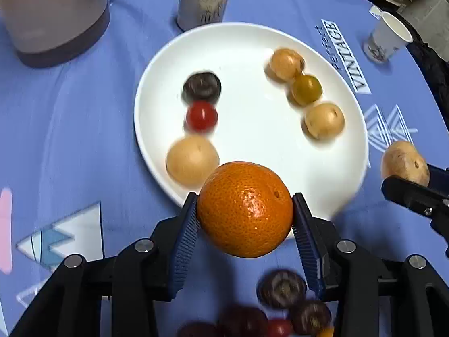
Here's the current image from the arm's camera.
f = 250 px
If the orange near <244, 210> were moved to exactly where the dark wrinkled fruit near <281, 288> is, would it look smaller in the photo?
A: no B: yes
Answer: B
Suppose the camera were aimed squarely at the tan round fruit near <402, 161>. Which way, left or right, should it pan to center the dark wrinkled fruit near <281, 288>?
A: right B: left
Answer: B
If this image were projected onto a thin screen and watched from in front of the screen, would the orange near <244, 210> appear to the left or right of the tan round fruit near <402, 161>?
A: left B: right
Answer: A
For the tan round fruit near <402, 161> and the orange near <244, 210> to be equally far from the camera by moving only the tan round fruit near <402, 161>, should the tan round fruit near <402, 161> go toward the camera or away from the camera?
A: toward the camera B: away from the camera
Answer: A
